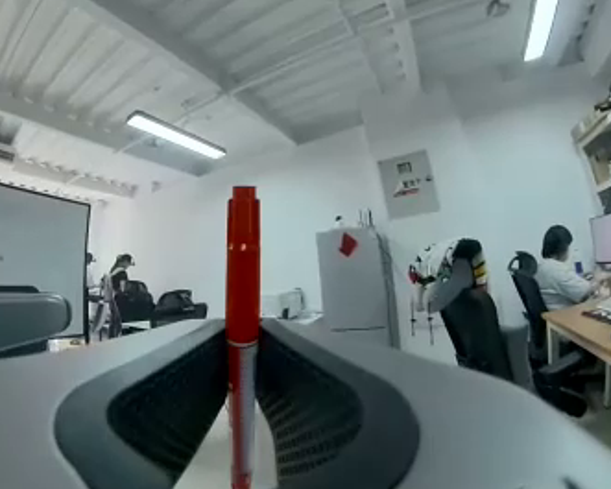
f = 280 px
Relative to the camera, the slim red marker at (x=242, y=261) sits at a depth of 9.2 cm.
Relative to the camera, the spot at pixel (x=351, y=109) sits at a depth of 291.7 cm.
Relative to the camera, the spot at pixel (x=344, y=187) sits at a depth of 297.7 cm.
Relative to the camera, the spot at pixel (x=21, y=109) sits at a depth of 156.7 cm.
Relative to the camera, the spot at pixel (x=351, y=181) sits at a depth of 294.6 cm.
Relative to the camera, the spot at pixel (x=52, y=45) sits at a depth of 115.6 cm.
